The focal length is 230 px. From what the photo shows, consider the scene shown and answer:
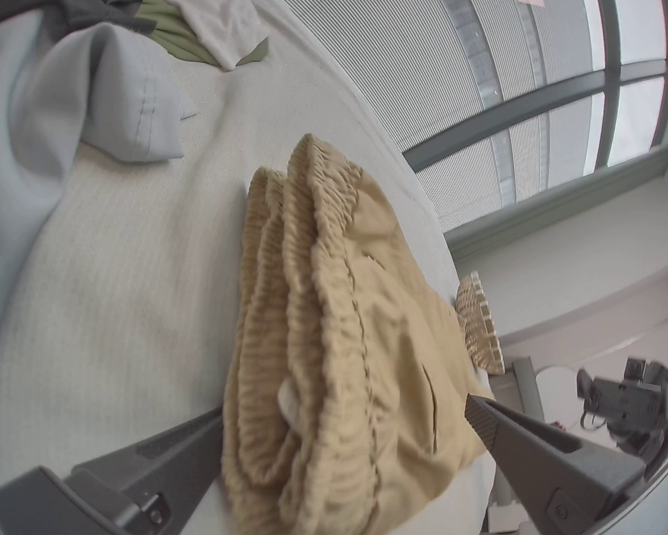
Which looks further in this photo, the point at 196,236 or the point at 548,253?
the point at 548,253

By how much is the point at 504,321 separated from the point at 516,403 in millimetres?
1015

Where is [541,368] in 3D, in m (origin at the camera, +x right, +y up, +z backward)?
(2.089, -0.986, -1.644)

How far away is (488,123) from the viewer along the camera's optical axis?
1022 mm

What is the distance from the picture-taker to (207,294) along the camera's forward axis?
0.261 ft

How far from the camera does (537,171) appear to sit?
1.25 metres

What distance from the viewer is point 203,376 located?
0.07 metres

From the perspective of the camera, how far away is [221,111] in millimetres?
120

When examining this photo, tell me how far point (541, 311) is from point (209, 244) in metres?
2.17

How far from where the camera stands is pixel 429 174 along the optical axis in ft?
4.43

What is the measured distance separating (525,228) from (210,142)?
2174 mm

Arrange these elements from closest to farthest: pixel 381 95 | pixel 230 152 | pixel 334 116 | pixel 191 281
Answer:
pixel 191 281 < pixel 230 152 < pixel 334 116 < pixel 381 95

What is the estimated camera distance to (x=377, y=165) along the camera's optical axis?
380 millimetres

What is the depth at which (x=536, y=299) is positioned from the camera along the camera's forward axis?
4.724 feet

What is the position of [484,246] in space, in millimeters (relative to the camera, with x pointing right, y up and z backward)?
(1252, 193, -1703)

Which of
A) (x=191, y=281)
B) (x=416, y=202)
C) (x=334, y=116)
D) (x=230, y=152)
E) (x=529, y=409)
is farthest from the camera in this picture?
(x=529, y=409)

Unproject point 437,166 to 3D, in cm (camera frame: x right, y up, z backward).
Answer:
(63.1, 63.9, -129.1)

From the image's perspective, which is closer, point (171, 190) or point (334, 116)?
point (171, 190)

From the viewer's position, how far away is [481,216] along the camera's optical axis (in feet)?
5.18

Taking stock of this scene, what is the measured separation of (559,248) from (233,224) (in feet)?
7.60

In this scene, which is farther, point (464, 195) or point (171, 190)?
point (464, 195)

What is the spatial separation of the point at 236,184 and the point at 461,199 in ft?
5.82

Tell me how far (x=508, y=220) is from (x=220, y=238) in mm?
1942
